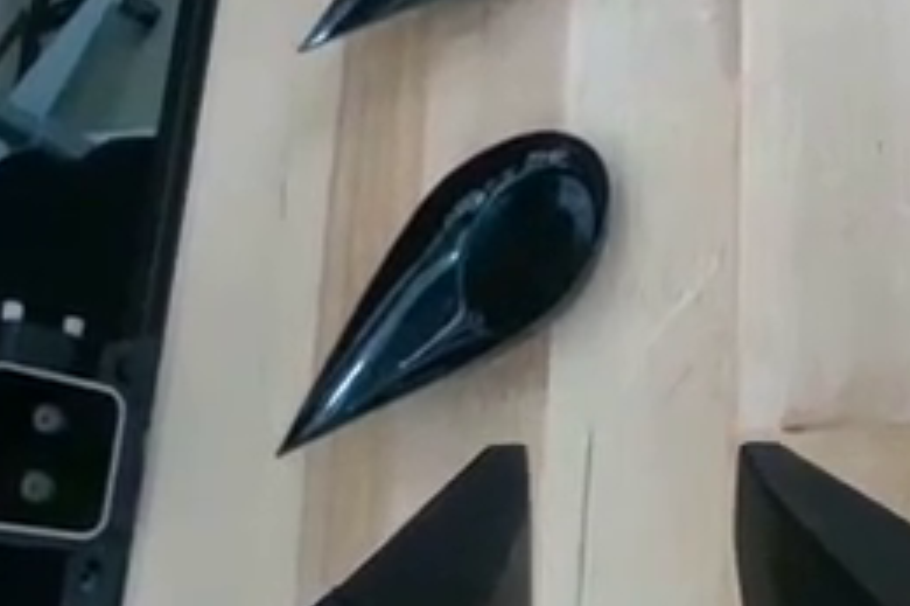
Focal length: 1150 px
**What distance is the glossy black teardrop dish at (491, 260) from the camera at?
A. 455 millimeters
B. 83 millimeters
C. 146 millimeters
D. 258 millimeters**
D

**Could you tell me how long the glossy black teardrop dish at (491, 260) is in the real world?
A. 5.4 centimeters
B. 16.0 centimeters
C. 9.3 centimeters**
C

